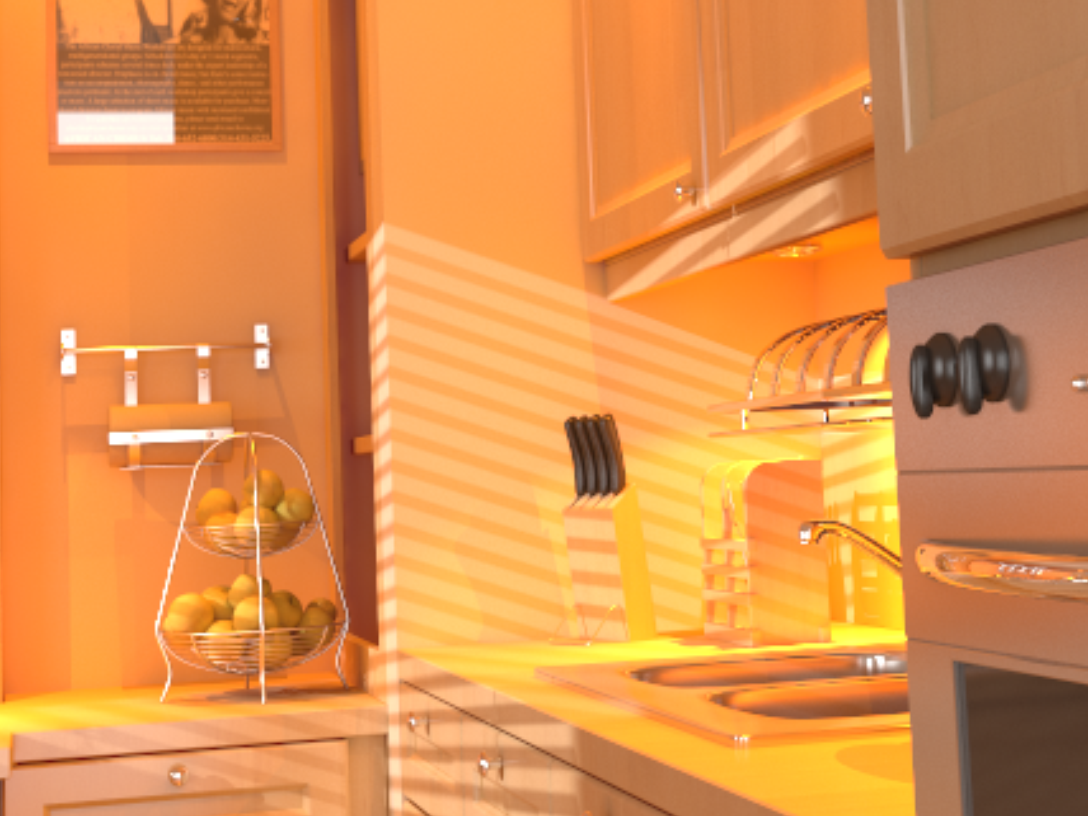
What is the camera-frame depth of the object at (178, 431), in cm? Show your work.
Edges: (108, 436), (235, 430)
Physical size across the line of sight ≈ 19.7 cm
Size in pixels = sqrt((235 - 108)^2 + (436 - 430)^2) = 127 px
Focal length ≈ 2250 px
Distance from the camera = focal length * physical size / size in pixels = 2250 * 19.7 / 127 = 349.0 cm
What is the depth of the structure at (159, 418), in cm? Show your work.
Edges: (60, 367), (269, 367)
Physical size across the line of sight ≈ 32.5 cm
Size in pixels = 269 - 60 = 209 px
Distance from the camera = focal length * physical size / size in pixels = 2250 * 32.5 / 209 = 349.9 cm
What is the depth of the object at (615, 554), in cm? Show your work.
Edges: (598, 497), (618, 640)
Physical size across the line of sight ≈ 18.7 cm
Size in pixels = sqrt((618 - 598)^2 + (640 - 497)^2) = 144 px
Distance from the camera = focal length * physical size / size in pixels = 2250 * 18.7 / 144 = 292.2 cm
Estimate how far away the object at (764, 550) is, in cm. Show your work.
Edges: (764, 462), (764, 642)
Physical size across the line of sight ≈ 22.5 cm
Size in pixels = 642 - 462 = 180 px
Distance from the camera = focal length * physical size / size in pixels = 2250 * 22.5 / 180 = 281.2 cm
